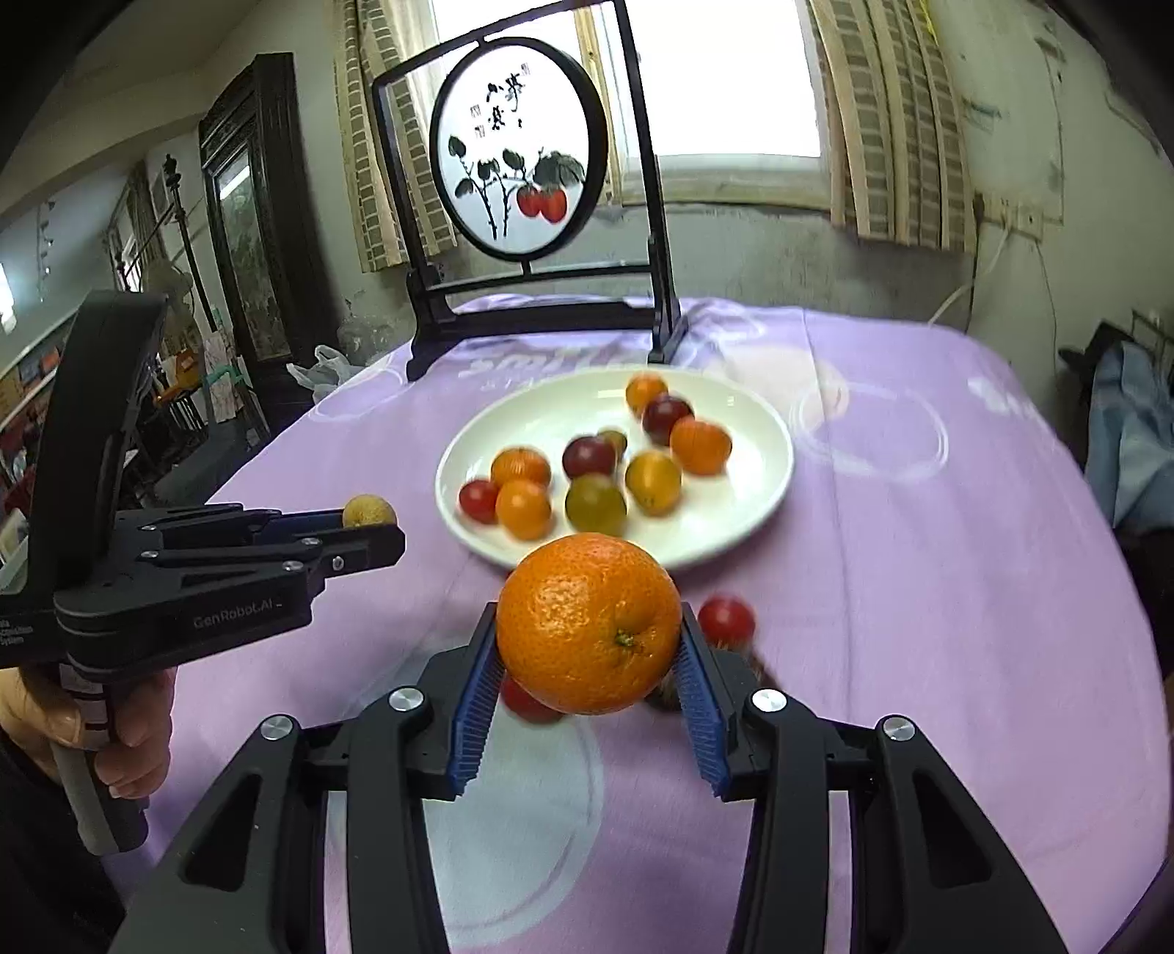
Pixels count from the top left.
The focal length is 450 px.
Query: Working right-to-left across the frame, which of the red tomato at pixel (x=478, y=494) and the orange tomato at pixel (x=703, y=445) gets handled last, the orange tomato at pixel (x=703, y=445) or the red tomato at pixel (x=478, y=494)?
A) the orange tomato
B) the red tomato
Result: B)
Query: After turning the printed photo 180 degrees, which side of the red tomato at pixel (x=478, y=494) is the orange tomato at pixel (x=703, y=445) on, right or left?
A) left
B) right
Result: A)
